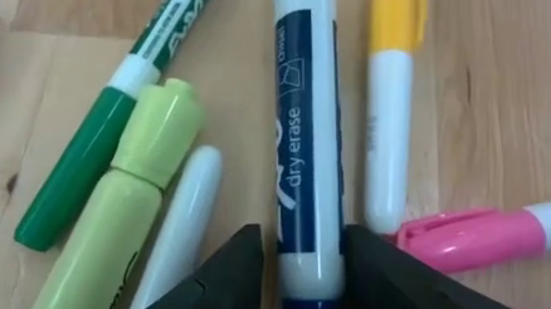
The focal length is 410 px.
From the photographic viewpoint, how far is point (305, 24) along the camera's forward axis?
99mm

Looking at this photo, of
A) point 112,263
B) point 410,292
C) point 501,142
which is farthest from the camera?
point 501,142

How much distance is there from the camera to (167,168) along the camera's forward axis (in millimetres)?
98

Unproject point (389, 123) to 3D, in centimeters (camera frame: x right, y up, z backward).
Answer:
(2.8, 0.8, -10.2)

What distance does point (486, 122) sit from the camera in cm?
11.3

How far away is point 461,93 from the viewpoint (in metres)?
0.115

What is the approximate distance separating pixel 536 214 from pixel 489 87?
3.8 cm

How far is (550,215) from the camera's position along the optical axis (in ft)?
0.319

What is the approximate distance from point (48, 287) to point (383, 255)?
0.237ft

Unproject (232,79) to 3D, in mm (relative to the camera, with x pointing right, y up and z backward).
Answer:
(-12, 21, -114)

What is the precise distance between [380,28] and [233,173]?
0.055m

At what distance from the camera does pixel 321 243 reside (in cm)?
8.7

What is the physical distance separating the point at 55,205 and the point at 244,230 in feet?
0.149

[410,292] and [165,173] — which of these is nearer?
[410,292]

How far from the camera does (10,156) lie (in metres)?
0.106

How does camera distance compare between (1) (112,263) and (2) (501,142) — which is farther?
(2) (501,142)

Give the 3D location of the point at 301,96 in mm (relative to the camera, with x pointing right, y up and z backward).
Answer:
(6, 13, -94)

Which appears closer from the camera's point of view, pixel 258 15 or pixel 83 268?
pixel 83 268

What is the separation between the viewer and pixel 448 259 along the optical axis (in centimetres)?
9.5

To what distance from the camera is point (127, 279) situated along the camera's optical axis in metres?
0.096

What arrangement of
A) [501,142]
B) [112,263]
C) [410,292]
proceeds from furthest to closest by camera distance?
[501,142] → [112,263] → [410,292]

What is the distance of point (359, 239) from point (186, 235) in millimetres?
39

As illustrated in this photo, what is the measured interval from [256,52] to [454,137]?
5.9 centimetres
